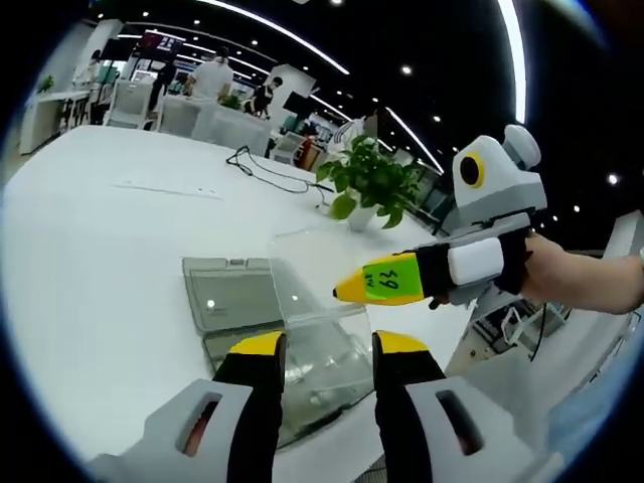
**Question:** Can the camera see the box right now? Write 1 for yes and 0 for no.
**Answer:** 1

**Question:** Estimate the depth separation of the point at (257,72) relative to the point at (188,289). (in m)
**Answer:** Around 3.846 metres deeper.

